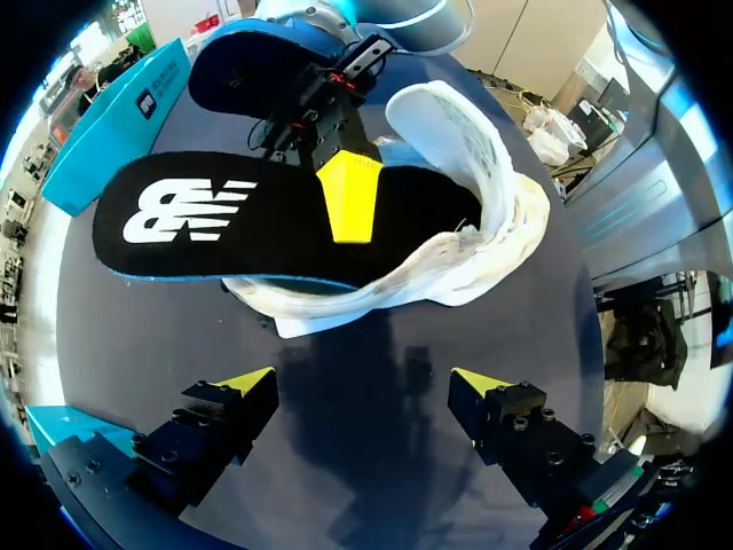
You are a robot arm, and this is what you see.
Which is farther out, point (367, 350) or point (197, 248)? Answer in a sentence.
Of the pair point (367, 350) and point (197, 248), the one farther out is point (367, 350).
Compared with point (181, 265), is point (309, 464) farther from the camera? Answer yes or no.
Yes
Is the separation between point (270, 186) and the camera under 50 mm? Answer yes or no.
No
